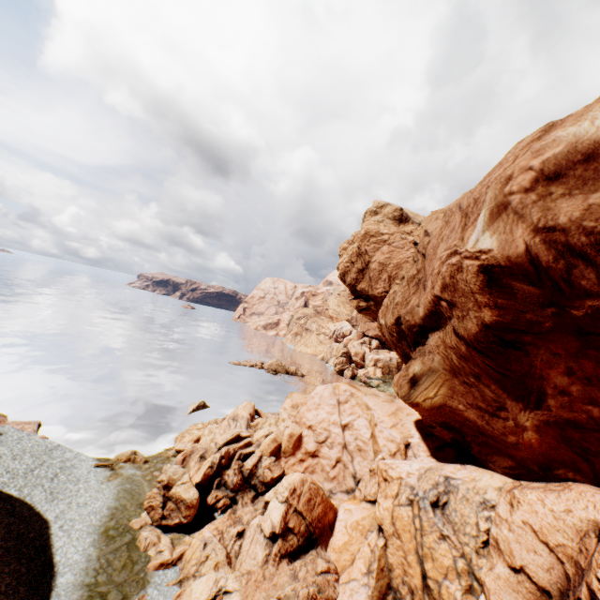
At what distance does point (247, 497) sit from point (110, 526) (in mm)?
8406

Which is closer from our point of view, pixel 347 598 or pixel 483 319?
pixel 483 319

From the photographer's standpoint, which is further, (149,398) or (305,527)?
(149,398)

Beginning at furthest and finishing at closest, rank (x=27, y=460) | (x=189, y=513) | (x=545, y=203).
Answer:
(x=27, y=460) > (x=189, y=513) > (x=545, y=203)

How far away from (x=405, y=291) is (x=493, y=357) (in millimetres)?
8122

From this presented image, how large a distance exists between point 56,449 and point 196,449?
11223 mm

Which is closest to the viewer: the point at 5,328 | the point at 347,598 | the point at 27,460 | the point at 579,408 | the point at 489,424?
the point at 579,408

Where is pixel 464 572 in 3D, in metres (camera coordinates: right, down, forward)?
(6.59, 10.92, 12.02)

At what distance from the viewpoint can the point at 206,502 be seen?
68.4 feet

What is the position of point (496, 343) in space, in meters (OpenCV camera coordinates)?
(7.48, 1.66, 11.42)

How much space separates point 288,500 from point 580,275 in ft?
56.0

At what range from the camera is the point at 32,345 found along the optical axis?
4869 cm

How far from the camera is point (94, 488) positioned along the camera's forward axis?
20406 mm

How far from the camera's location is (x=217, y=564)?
1605 cm

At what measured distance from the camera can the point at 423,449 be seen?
1845cm

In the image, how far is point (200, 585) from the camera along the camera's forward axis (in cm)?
1540

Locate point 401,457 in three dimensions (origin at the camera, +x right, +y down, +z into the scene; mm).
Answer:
(6400, 9880, 18875)

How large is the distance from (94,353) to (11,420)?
25708 mm

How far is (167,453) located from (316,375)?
49542mm

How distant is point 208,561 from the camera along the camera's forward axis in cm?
1614

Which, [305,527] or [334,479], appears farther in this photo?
[334,479]

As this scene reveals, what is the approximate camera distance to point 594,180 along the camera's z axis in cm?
897

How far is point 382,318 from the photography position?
2200cm
